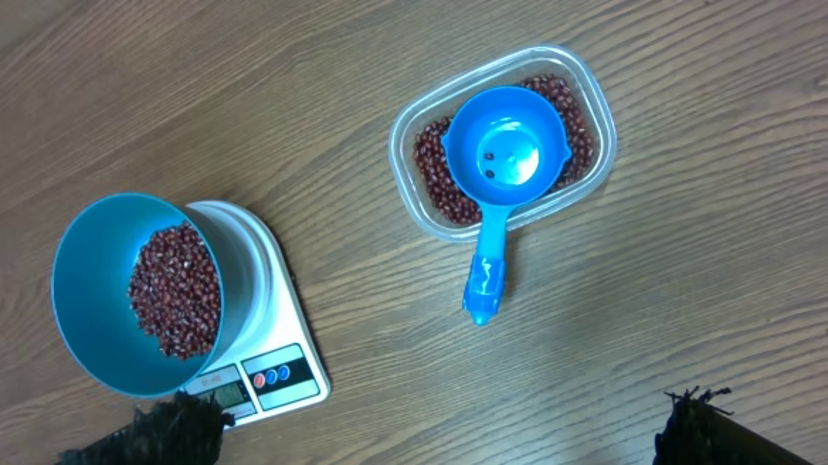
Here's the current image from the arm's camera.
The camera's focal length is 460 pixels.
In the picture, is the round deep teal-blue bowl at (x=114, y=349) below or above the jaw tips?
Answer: above
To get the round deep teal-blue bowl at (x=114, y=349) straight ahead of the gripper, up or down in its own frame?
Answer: down
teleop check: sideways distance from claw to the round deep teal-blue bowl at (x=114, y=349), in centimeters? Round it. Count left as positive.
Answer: 30
